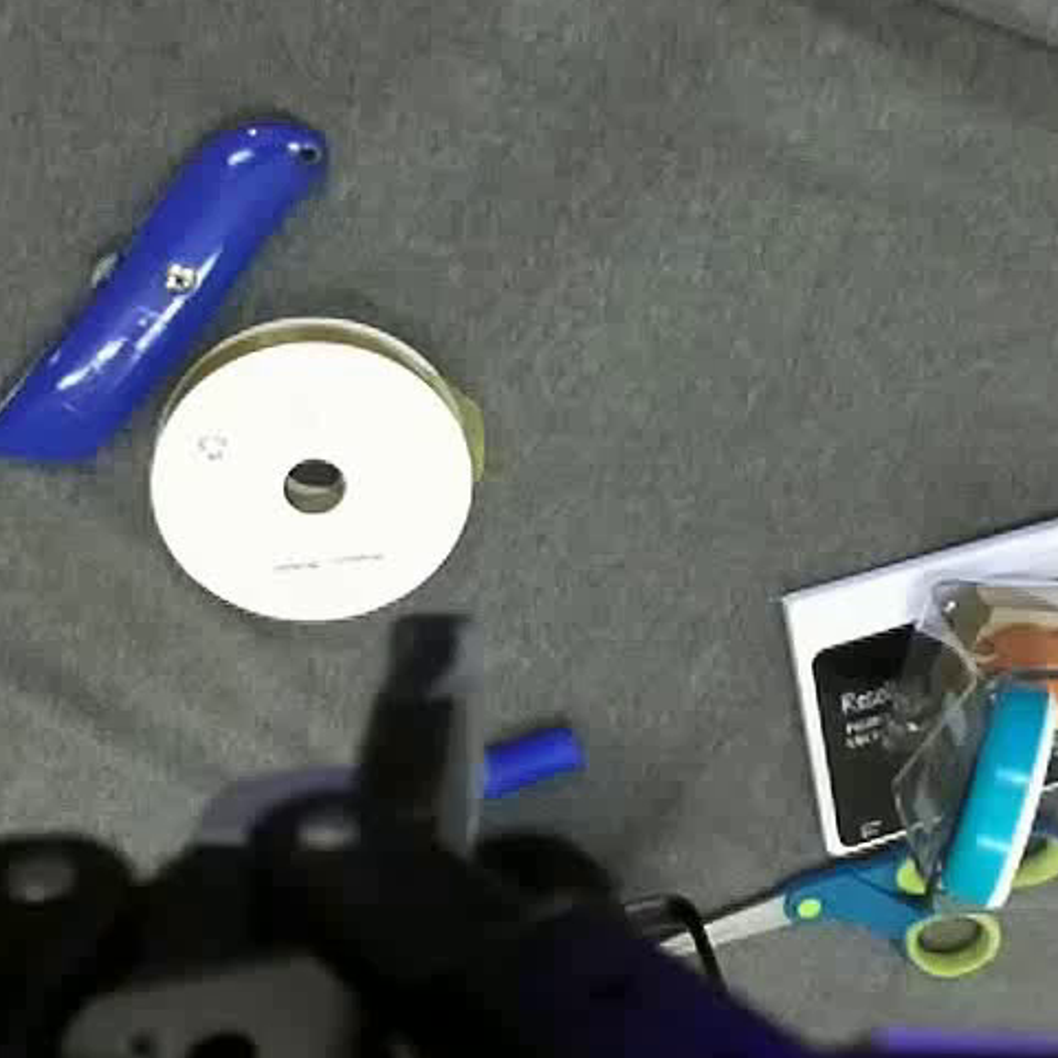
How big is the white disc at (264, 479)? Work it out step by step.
True size ~ 10.2 cm
Endpoints: (150, 479), (474, 479)
Size in pixels = 474 - 150 = 324 px
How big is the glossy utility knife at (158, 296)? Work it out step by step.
True size ~ 13.5 cm
Endpoints: (33, 461), (292, 122)
Size in pixels = sqrt((292 - 33)**2 + (461 - 122)**2) = 427 px
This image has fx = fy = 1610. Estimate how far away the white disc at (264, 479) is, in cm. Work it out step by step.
Depth = focal length * true size / size in pixels = 1610 * 10.2 / 324 = 50.7 cm
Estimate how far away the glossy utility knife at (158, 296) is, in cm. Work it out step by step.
Depth = focal length * true size / size in pixels = 1610 * 13.5 / 427 = 50.9 cm
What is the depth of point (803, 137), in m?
0.52
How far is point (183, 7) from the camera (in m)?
0.46
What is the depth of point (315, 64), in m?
0.47
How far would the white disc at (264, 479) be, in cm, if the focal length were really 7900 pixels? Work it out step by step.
Depth = focal length * true size / size in pixels = 7900 * 10.2 / 324 = 248.7 cm
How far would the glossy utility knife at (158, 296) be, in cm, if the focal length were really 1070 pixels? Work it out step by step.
Depth = focal length * true size / size in pixels = 1070 * 13.5 / 427 = 33.8 cm
